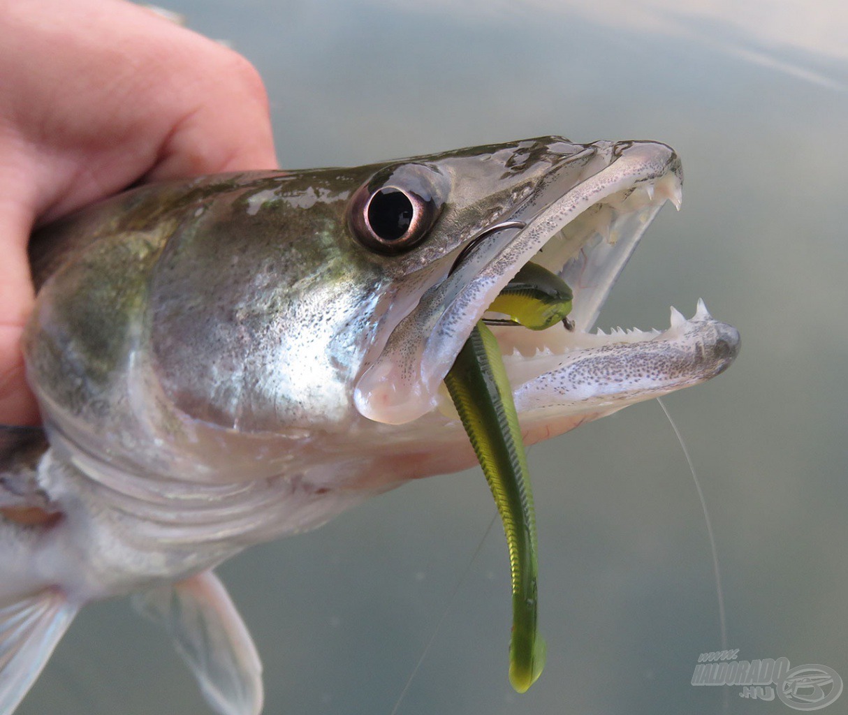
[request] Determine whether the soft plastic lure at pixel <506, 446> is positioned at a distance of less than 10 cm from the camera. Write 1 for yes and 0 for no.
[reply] 0
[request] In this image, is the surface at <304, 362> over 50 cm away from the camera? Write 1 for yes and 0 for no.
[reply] 0
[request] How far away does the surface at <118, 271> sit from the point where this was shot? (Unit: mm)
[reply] 221 mm
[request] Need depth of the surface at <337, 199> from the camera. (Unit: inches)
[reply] 8.0 in
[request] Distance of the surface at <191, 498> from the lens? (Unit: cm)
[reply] 23.0 cm
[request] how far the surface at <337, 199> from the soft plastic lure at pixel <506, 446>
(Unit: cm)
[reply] 6.8 cm
